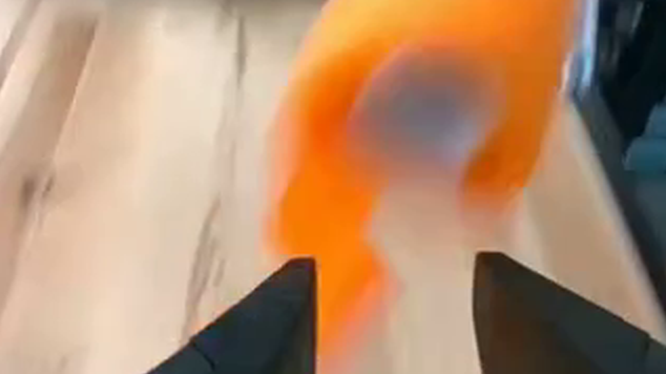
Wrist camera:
point (593, 139) depth value (metres):
0.431
point (112, 34) ↔ point (593, 139) distance (metres):
0.321
nearest to cam (point (206, 152)|point (112, 34)):
point (206, 152)
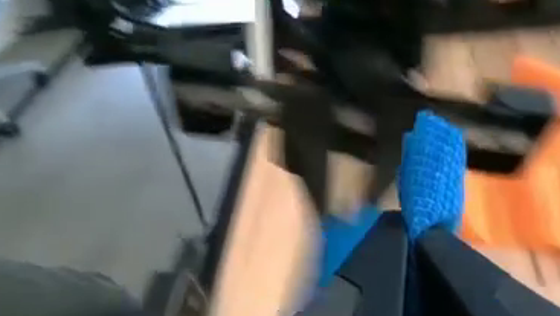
point (121, 249) depth value (metres):
1.522
point (324, 48) ↔ point (508, 167) distance (metres):
0.113
nearest to cam (point (6, 219)|point (0, 142)):
point (6, 219)
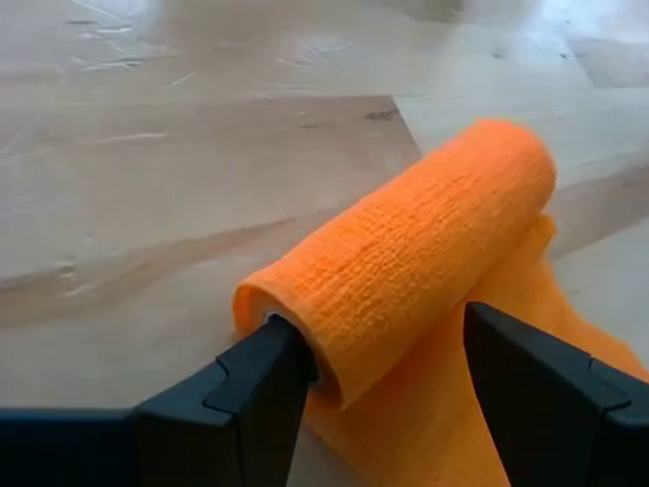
point (145, 91) depth value (metres):
0.133
point (145, 91) ↔ point (598, 167) distance (metres):
0.229
nearest to cam (point (54, 249)|point (530, 219)):
point (54, 249)
